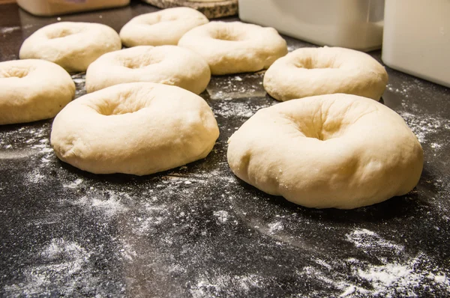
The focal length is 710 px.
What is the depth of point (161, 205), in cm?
38.3
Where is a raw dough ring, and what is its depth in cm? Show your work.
Pixel: (328, 152)
Endpoints: (229, 147), (422, 156)
Apparent span = sqrt((422 - 229)^2 + (156 - 147)^2) = 193 px
Real span ≈ 10.3 cm
Distance = focal length * real span / apparent span = 710 * 10.3 / 193 = 37.9 cm
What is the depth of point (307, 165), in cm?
36.8
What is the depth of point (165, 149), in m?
0.41
